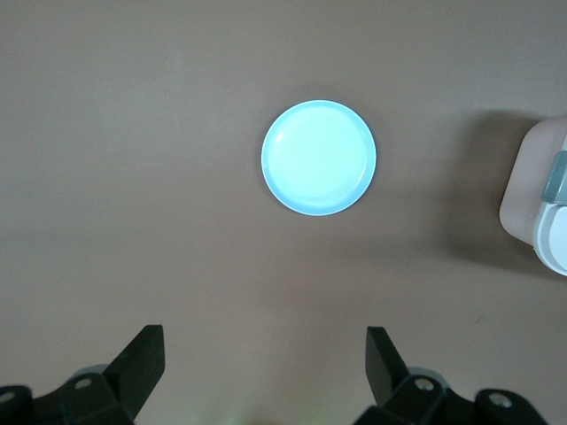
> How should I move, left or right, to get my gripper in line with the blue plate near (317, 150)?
Right
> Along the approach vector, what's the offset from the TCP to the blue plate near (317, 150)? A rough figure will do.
~42 cm
